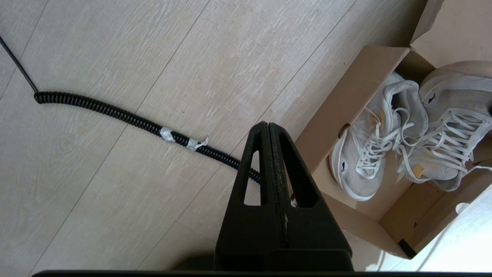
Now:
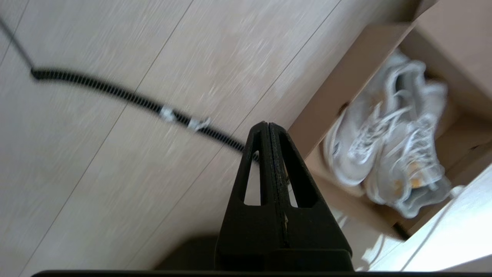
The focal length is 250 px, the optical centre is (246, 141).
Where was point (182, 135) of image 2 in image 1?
[181, 154]
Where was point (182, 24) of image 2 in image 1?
[181, 48]
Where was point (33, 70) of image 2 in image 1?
[37, 94]
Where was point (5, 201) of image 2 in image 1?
[6, 219]
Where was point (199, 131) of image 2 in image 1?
[198, 150]
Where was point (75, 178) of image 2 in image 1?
[75, 196]
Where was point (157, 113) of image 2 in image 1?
[157, 133]
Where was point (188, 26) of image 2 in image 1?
[187, 50]
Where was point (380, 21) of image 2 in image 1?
[376, 43]
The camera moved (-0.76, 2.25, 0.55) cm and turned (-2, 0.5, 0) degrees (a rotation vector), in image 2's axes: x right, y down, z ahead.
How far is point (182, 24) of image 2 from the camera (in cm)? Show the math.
Same point in image 1: (181, 48)
Lens distortion: small
With the camera's turn undone = (181, 48) rotated by (2, -0.5, 0) degrees = (178, 38)
Shift in y = 38 − 24 = 14 px
Pixels from centre = 38 − 141 = -103 px
Depth = (focal length × move down − pixels from centre × move ahead) ÷ shift = (250 × 2.25 − (-103) × 0.55) ÷ 14 = (562.5 − (-56.65)) ÷ 14 = 619.15 ÷ 14 = 44.2 cm
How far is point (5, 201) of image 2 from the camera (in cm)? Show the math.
Same point in image 1: (6, 219)
Lens distortion: small
With the camera's turn undone = (6, 219) rotated by (2, -0.5, 0) degrees = (4, 210)
Shift in y = 210 − 201 = 9 px, too small to triangulate
Depth by eye ≈ 55.4 cm
